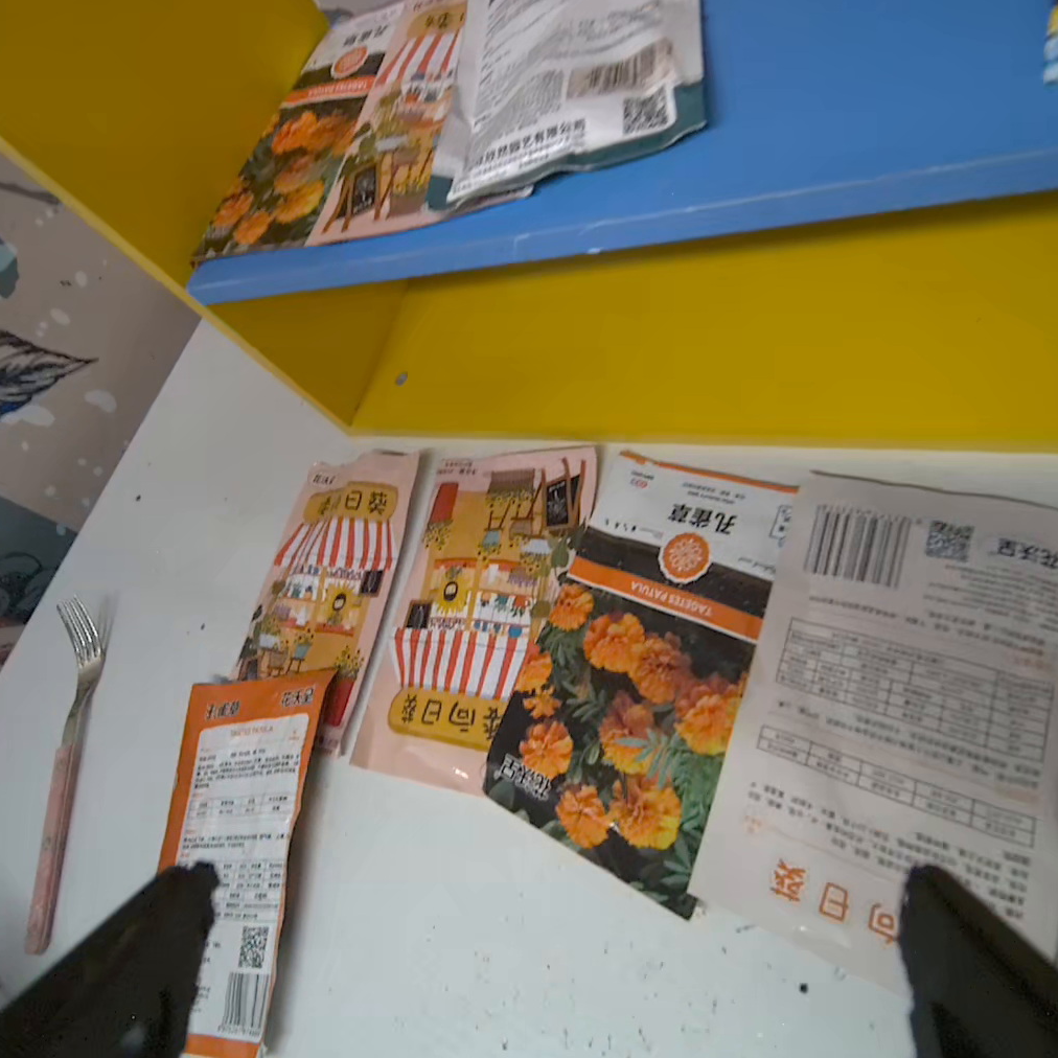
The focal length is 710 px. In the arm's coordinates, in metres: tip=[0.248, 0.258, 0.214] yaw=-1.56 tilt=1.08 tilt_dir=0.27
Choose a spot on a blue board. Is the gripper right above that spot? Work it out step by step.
Blue board: at (887, 102)
Going straight down, the gripper lands at: (797, 948)
Offset right in the image ≈ 0.085 m
Offset up in the image ≈ 0.196 m
Image right, in the arm's axes = (cos(yaw), sin(yaw)) = (cos(-1.56), sin(-1.56)) = (0.011, -1.000)
Image up, in the arm's axes = (-sin(yaw), cos(yaw)) = (1.000, 0.011)
Move = offset right · image right + offset up · image up = 0.085 · (0.011, -1.000) + 0.196 · (1.000, 0.011) = (0.197, -0.083) m
New position = tip + move = (0.248, 0.258) + (0.197, -0.083) = (0.445, 0.175) m
Distance to move = √(0.197² + (-0.083)²) = 0.214 m
Lined up (within 0.02 m)? 0.214 ≥ 0.02, so no
